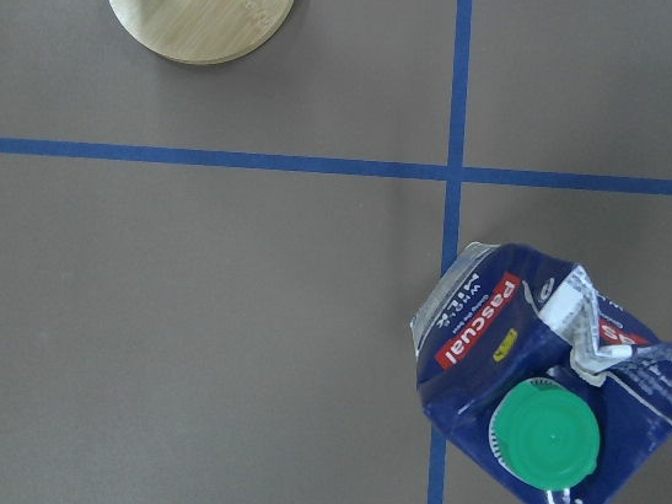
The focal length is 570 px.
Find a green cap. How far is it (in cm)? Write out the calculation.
Location: (544, 437)
Opposite edges: (500, 405), (595, 468)
Span in the image = √((595 - 500)² + (468 - 405)²) = 114 px
Real span ≈ 3.4 cm
Depth = focal length × real span / span in the image = 570 × 3.4 / 114 = 17.0 cm
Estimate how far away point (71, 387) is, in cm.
36.9
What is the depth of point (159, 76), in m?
0.38
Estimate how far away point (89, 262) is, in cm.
37.2
